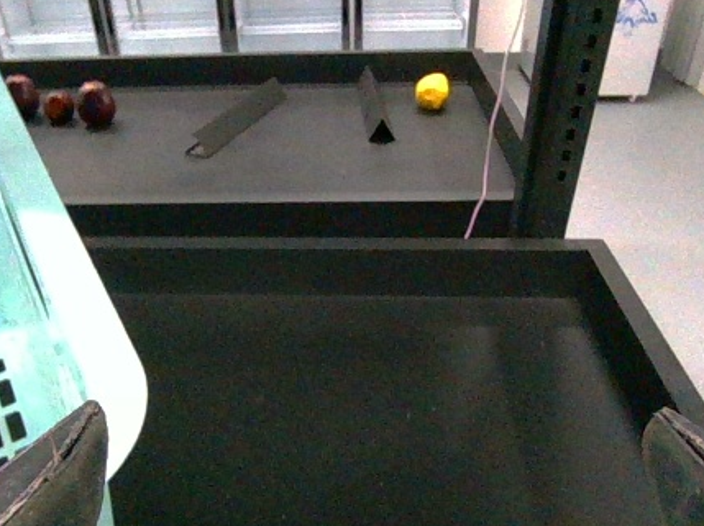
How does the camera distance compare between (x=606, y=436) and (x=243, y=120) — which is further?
(x=243, y=120)

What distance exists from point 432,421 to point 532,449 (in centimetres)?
9.5

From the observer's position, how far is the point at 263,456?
58.9 cm

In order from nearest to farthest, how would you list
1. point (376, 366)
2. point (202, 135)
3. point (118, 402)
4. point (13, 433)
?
point (118, 402), point (13, 433), point (376, 366), point (202, 135)

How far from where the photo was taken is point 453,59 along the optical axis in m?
1.449

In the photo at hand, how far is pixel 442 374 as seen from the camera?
68.8 centimetres

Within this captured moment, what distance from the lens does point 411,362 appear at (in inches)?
27.66

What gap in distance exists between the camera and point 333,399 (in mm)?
654

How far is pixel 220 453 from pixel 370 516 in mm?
150

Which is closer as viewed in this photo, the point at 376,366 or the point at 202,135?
the point at 376,366

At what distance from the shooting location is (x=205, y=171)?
110.4 centimetres

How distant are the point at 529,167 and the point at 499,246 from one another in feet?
0.324

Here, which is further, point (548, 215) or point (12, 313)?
point (548, 215)

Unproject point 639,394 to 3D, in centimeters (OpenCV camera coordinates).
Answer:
(27.4, 12.6, 63.0)

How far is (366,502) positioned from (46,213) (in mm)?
400

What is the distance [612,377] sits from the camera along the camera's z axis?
2.236 feet

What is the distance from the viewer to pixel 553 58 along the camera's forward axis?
706mm

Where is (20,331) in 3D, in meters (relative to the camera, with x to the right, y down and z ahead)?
(-0.217, 0.045, 0.416)

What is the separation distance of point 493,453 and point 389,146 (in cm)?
70.1

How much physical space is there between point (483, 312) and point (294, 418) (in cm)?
27.5

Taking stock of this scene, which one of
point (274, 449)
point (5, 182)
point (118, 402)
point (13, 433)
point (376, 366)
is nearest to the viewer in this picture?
point (118, 402)

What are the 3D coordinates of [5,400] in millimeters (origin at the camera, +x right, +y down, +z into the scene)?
(-214, 85, 389)

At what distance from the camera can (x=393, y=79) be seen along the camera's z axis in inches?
58.19
